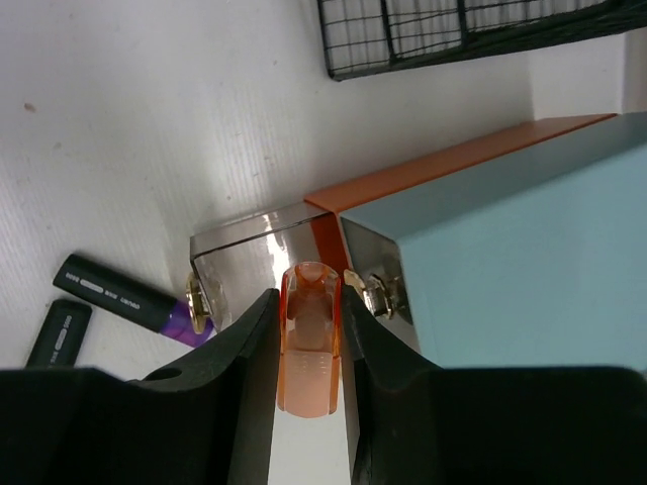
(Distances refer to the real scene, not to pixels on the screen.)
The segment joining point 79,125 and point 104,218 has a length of 59 millimeters.
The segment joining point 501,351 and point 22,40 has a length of 313 millimeters.
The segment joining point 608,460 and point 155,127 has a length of 278 millimeters.
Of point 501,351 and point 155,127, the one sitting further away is point 155,127.
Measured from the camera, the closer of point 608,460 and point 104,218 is point 608,460.
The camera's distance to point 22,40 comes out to 224 millimeters.
